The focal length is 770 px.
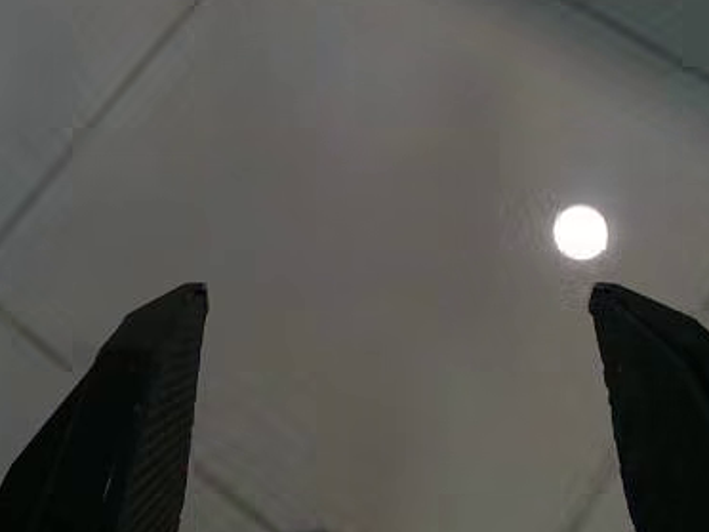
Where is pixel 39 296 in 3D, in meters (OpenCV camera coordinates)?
(-0.290, 0.028, 0.689)

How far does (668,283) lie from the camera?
2.174 ft

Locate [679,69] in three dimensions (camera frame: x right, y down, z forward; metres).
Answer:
(0.309, -0.188, 0.730)

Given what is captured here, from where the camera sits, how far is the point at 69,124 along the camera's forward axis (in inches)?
28.81

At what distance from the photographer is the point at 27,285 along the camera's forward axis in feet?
2.276

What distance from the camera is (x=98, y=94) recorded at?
0.735 meters

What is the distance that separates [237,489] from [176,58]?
42.3cm

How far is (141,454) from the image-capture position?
77 millimetres

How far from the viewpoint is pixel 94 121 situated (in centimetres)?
73.7

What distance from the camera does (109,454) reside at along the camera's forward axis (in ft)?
0.242

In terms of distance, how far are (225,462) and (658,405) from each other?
1.915ft

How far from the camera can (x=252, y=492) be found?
0.637m

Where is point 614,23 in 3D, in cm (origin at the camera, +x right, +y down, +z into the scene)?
(25.8, -24.1, 75.6)

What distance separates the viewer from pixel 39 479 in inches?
2.96
